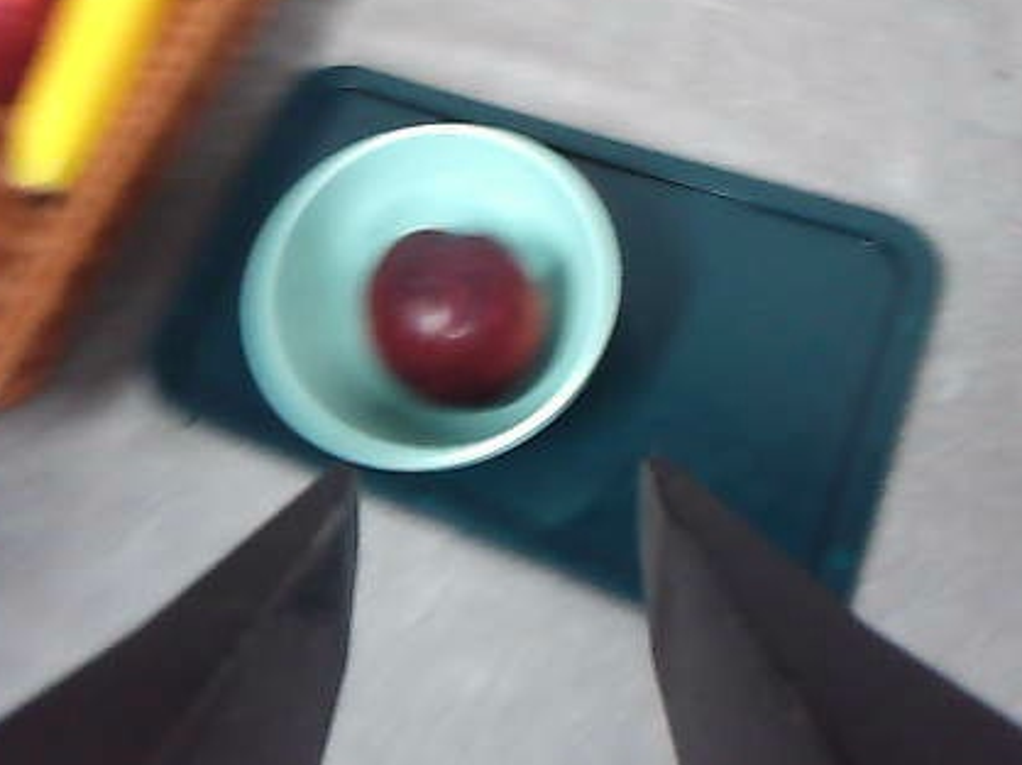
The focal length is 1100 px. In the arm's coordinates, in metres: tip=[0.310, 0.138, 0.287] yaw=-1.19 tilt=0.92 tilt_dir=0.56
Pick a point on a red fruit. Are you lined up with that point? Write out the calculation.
Red fruit: pixel (460, 321)
Where the gripper would land if it went straight down: (681, 742)
Error right in the picture ≈ -0.055 m
Error up in the picture ≈ 0.116 m
Picture right, in the arm's axes = (cos(yaw), sin(yaw)) = (cos(-1.19), sin(-1.19)) = (0.372, -0.928)
Picture up, in the arm's axes = (-sin(yaw), cos(yaw)) = (0.928, 0.372)
Move = error right × picture right + error up × picture up = -0.055 × (0.372, -0.928) + 0.116 × (0.928, 0.372) = (0.087, 0.094) m
New position = tip + move = (0.310, 0.138) + (0.087, 0.094) = (0.397, 0.232) m
Distance to move = √(0.087² + 0.094²) = 0.128 m
Lined up (within 0.02 m)? 0.128 ≥ 0.02, so no
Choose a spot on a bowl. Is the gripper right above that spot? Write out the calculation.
Bowl: pixel (455, 177)
Where the gripper would land if it went straight down: (681, 742)
Error right in the picture ≈ -0.061 m
Error up in the picture ≈ 0.178 m
Picture right, in the arm's axes = (cos(yaw), sin(yaw)) = (cos(-1.19), sin(-1.19)) = (0.372, -0.928)
Picture up, in the arm's axes = (-sin(yaw), cos(yaw)) = (0.928, 0.372)
Move = error right × picture right + error up × picture up = -0.061 × (0.372, -0.928) + 0.178 × (0.928, 0.372) = (0.142, 0.123) m
New position = tip + move = (0.310, 0.138) + (0.142, 0.123) = (0.452, 0.261) m
Distance to move = √(0.142² + 0.123²) = 0.188 m
Lined up (within 0.02 m)? 0.188 ≥ 0.02, so no
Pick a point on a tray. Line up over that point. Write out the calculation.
Tray: pixel (759, 360)
Where the gripper would land if it went straight down: (681, 742)
Error right in the picture ≈ 0.037 m
Error up in the picture ≈ 0.120 m
Picture right, in the arm's axes = (cos(yaw), sin(yaw)) = (cos(-1.19), sin(-1.19)) = (0.372, -0.928)
Picture up, in the arm's axes = (-sin(yaw), cos(yaw)) = (0.928, 0.372)
Move = error right × picture right + error up × picture up = 0.037 × (0.372, -0.928) + 0.120 × (0.928, 0.372) = (0.125, 0.010) m
New position = tip + move = (0.310, 0.138) + (0.125, 0.010) = (0.435, 0.148) m
Distance to move = √(0.125² + 0.010²) = 0.125 m
Lined up to begin with (within 0.02 m)? 0.125 ≥ 0.02, so no
